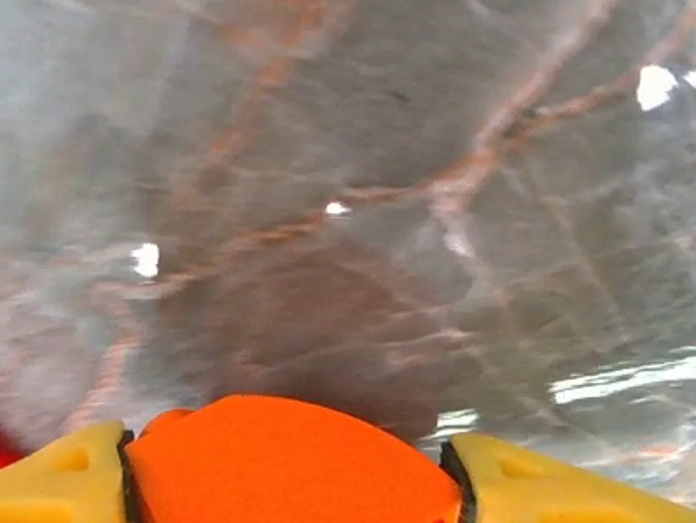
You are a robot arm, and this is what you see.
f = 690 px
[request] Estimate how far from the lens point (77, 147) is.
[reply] 8.0 centimetres.
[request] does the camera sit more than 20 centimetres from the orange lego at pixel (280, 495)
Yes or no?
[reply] No.
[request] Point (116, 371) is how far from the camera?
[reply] 10.2 centimetres.
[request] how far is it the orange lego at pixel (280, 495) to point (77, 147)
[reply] 4.8 centimetres.
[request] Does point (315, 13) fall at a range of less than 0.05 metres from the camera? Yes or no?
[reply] No.
